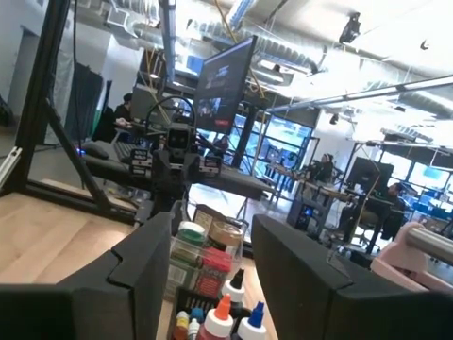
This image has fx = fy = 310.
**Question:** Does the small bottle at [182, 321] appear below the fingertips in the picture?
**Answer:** yes

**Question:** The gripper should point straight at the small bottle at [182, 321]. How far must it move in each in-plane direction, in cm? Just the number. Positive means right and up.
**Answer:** (-1.9, -25.6)

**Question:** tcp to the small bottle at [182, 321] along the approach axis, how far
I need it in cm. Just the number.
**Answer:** 19.8

